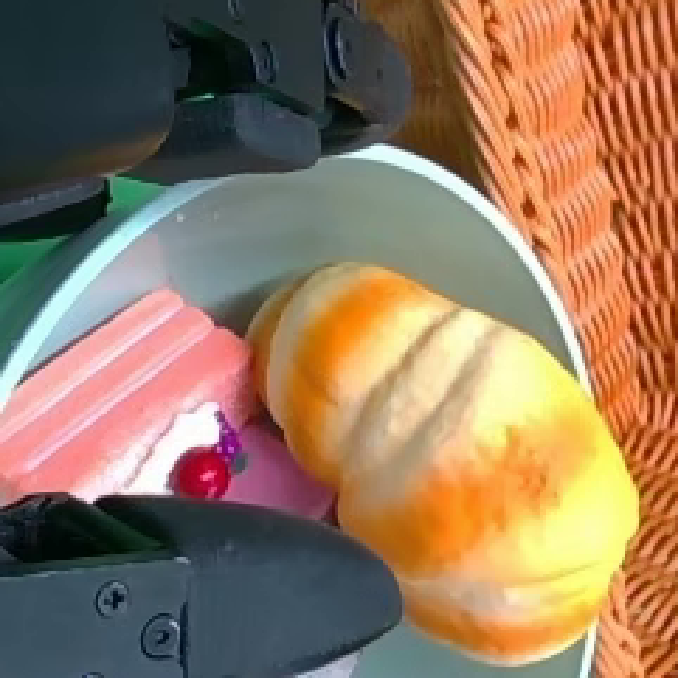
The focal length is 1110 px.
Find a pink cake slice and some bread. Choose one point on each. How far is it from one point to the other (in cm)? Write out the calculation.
Pink cake slice: at (82, 420), depth ~ 23.7 cm
Bread: at (465, 454), depth ~ 22.0 cm
Difference across the image ~ 7.8 cm
Depth difference = 23.7 - 22.0 = 1.7 cm
Total distance = sqrt(difference across the image**2 + depth difference**2) = sqrt(7.8**2 + 1.7**2) = 8.0 cm
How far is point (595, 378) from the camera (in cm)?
42.5
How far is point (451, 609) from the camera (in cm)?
23.3
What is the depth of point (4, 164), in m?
0.088
